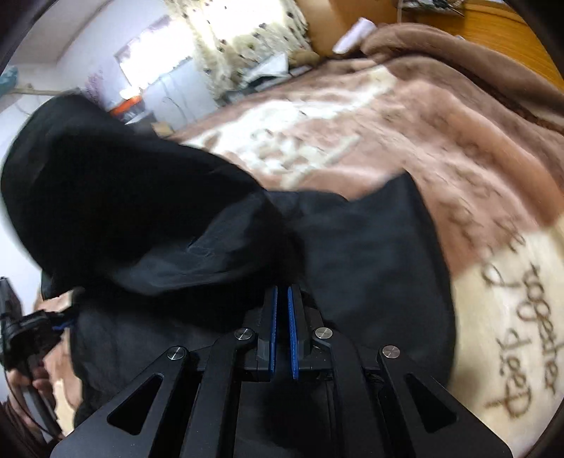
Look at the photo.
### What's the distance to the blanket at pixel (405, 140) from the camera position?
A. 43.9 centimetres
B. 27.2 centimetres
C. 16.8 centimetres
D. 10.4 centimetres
B

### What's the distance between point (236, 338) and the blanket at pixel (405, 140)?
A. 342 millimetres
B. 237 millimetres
A

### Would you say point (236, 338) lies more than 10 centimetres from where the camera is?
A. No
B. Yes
A

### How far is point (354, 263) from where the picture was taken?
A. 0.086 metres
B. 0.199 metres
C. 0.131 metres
C

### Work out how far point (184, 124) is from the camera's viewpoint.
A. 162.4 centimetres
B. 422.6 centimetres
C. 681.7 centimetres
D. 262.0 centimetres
A

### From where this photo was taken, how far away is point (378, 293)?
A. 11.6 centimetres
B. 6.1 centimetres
A

